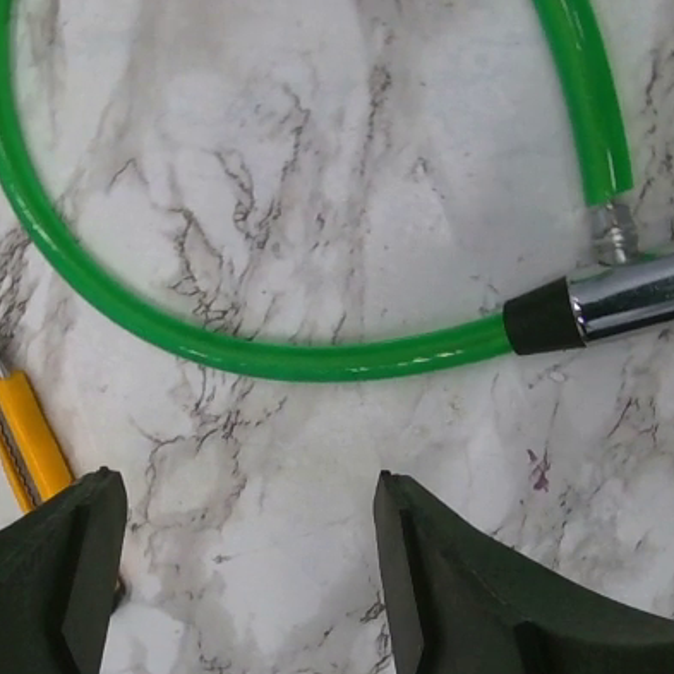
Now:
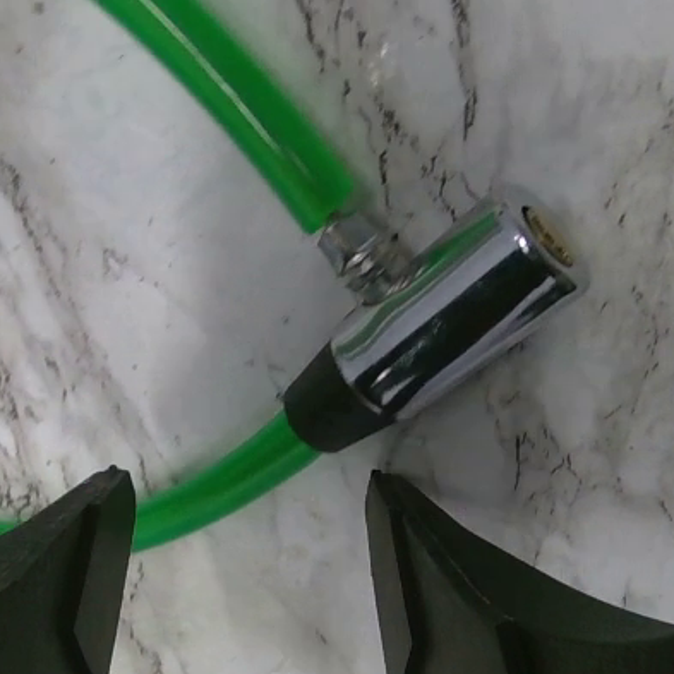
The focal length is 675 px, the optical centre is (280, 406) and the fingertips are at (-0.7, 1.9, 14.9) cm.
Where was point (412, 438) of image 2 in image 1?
[558, 373]
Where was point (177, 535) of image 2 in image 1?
[332, 383]
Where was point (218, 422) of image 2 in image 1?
[423, 311]
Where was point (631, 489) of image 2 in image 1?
out of view
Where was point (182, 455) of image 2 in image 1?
[379, 324]
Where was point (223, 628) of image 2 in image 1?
[319, 473]
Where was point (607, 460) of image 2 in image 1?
out of view
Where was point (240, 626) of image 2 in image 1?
[335, 476]
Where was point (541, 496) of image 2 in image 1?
[623, 447]
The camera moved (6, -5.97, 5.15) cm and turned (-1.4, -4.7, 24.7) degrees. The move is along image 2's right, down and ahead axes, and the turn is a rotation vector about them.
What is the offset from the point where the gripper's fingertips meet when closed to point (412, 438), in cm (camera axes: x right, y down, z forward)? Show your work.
In image 1: (558, 373)
Lens distortion: small
Without the rotation = (558, 373) rotated by (1.4, 4.7, -24.7) degrees = (580, 226)
Disparity in y = 226 - 438 = -212 px
Pixels from centre = 226 - 406 = -180 px
Depth = (focal length * move down - pixels from centre * move ahead) / disparity = (675 * (-5.97) - (-180) * 5.15) / (-212) = (-4029.75 - (-927)) / (-212) = -3102.75 / (-212) = 14.6 cm
Right of the camera = (x - centre x) * depth / focal length = (412 - 280) * 14.6 / 675 = 2.9 cm
Down from the camera = (y - centre y) * depth / focal length = (438 - 406) * 14.6 / 675 = 0.7 cm
Offset = (right, down, depth) - fingertips = (2.9, 0.7, 14.6) - (-0.7, 1.9, 14.9) = (3.6, -1.2, -0.3) cm
Would the fingertips close on that exact spot? maybe
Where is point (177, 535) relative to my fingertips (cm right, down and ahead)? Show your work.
In image 1: (332, 383)
Lens distortion: small
Without the rotation = (332, 383) rotated by (1.4, 4.7, -24.7) degrees = (368, 335)
Disparity in y = 335 - 535 = -200 px
Pixels from centre = 335 - 406 = -71 px
Depth = (focal length * move down - pixels from centre * move ahead) / disparity = (675 * (-5.97) - (-71) * 5.15) / (-200) = (-4029.75 - (-365.65)) / (-200) = -3664.1 / (-200) = 18.3 cm
Right of the camera = (x - centre x) * depth / focal length = (177 - 280) * 18.3 / 675 = -2.8 cm
Down from the camera = (y - centre y) * depth / focal length = (535 - 406) * 18.3 / 675 = 3.5 cm
Offset = (right, down, depth) - fingertips = (-2.8, 3.5, 18.3) - (-0.7, 1.9, 14.9) = (-2.1, 1.6, 3.4) cm
Would the fingertips close on that exact spot? no
